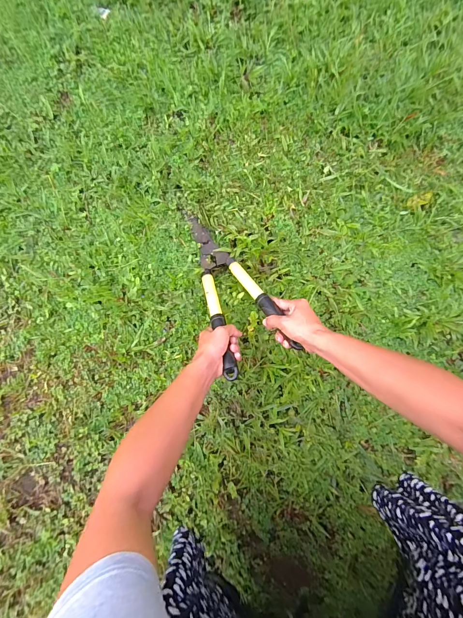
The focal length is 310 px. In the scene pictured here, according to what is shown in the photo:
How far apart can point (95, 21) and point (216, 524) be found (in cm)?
137.3

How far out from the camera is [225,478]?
1.967 feet

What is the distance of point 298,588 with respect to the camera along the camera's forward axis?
0.546m

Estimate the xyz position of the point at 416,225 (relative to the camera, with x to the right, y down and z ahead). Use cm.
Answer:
(43.3, -19.5, 71.7)

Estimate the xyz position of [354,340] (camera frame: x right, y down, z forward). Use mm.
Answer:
(185, 48, 460)

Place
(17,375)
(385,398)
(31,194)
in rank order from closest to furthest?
1. (385,398)
2. (17,375)
3. (31,194)

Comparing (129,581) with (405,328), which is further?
(405,328)

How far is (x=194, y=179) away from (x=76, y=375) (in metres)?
0.546

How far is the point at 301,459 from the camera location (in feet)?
1.985

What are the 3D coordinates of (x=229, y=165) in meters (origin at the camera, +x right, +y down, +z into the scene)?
(-0.006, -0.379, 0.812)

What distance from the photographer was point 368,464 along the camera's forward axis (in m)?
0.591

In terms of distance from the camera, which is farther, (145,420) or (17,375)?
(17,375)

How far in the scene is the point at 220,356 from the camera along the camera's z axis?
535mm

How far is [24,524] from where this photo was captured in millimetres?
584

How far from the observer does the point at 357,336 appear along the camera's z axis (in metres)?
0.650

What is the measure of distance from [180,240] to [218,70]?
0.531m

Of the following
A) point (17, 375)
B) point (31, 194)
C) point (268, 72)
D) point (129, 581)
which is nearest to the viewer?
point (129, 581)

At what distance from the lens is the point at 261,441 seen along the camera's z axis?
1.999ft

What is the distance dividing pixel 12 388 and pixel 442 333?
920 millimetres

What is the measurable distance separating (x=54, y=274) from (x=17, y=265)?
0.099 m

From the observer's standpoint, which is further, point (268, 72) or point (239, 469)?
point (268, 72)

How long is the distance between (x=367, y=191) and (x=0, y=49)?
111.6 centimetres

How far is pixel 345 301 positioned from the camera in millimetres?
672
